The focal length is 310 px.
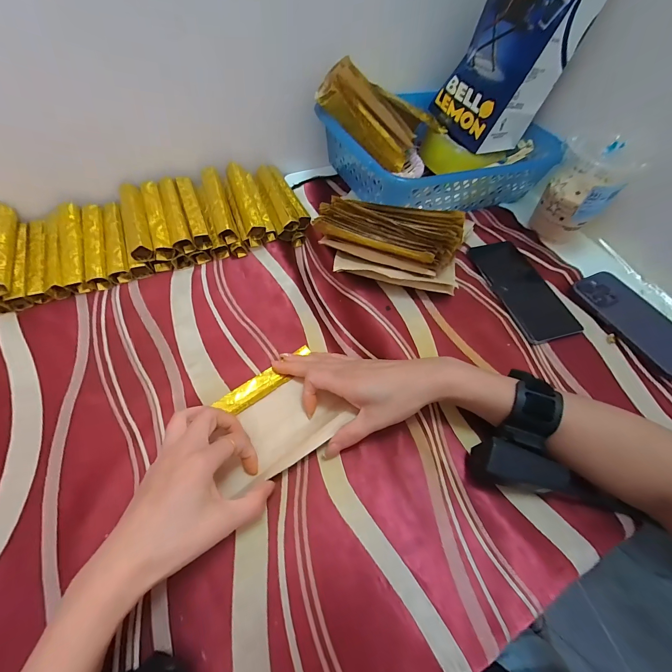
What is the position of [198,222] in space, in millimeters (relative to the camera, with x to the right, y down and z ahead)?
(-174, -143, 394)

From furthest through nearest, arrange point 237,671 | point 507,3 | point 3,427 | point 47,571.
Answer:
1. point 507,3
2. point 3,427
3. point 47,571
4. point 237,671

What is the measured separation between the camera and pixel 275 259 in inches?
16.89

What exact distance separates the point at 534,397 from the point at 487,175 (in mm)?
299

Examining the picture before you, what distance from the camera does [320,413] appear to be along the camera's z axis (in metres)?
0.310

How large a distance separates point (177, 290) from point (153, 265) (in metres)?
0.046

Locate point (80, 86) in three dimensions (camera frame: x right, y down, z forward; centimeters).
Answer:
(-43.9, -43.0, 53.6)

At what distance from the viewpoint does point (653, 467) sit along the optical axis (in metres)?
0.237

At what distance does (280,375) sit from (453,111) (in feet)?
1.520

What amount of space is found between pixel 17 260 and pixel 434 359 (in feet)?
1.640

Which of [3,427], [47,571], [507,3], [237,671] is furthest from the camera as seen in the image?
[507,3]

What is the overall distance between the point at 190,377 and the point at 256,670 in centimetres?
24.0

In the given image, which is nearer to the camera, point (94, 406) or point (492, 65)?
point (94, 406)

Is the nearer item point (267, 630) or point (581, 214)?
point (267, 630)

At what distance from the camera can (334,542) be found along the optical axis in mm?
256

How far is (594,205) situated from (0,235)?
729mm

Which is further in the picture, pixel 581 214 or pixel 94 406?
pixel 581 214

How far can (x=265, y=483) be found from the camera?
0.254 metres

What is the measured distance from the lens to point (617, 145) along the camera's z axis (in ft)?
1.190

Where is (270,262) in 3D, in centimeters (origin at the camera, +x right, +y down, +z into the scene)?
(-8.9, -9.9, 42.2)

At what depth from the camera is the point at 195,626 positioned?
0.738 ft

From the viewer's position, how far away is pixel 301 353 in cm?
34.6

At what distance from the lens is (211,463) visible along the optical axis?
23.5 centimetres
